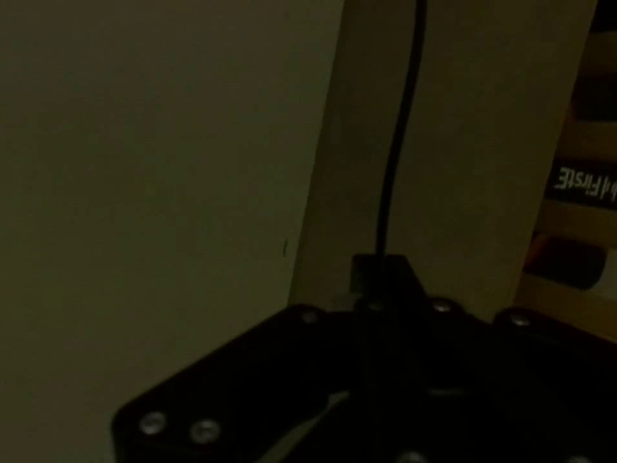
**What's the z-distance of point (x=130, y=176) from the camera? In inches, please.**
About 6.6 in from the camera.

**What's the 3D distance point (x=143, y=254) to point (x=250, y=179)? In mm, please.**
approx 50 mm

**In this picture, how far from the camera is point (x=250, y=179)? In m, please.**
The camera is 0.187 m from point (x=250, y=179).

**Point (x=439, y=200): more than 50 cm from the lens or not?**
no

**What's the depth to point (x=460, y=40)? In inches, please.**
It's 8.6 in away.

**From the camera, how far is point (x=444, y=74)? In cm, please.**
That's 21.8 cm.

